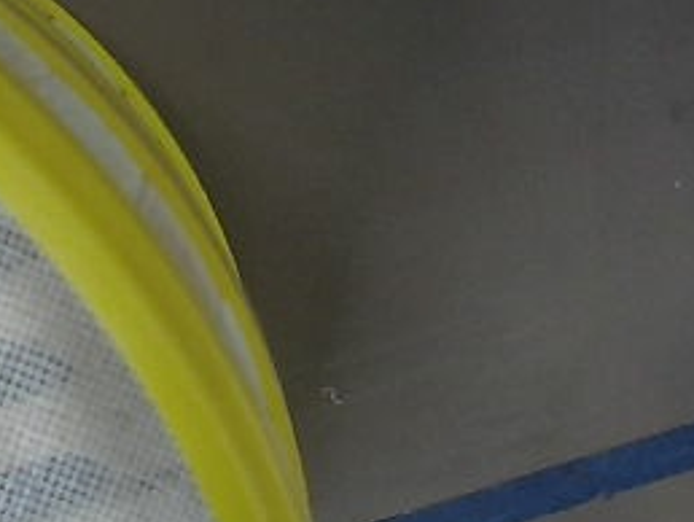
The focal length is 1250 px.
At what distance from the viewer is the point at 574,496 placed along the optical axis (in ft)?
0.860

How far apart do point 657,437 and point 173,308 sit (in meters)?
0.163

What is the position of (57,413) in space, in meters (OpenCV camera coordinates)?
(-0.041, 0.021, 0.172)

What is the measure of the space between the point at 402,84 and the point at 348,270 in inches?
1.46

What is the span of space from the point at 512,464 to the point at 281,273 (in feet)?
0.205

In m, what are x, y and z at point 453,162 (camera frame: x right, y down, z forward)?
(0.020, -0.019, 0.243)

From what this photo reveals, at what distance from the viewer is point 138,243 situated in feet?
0.400

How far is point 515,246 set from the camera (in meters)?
0.249

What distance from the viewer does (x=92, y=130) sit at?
133 millimetres

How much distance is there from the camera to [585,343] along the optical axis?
0.255 metres

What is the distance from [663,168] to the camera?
0.817ft

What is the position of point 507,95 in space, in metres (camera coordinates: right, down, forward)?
(0.030, -0.031, 0.242)

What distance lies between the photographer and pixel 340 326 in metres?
0.247

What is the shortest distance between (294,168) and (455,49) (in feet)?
0.122

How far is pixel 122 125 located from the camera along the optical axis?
5.92 inches

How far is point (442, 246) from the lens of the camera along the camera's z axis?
24.7 centimetres

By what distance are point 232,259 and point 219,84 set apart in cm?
3.4
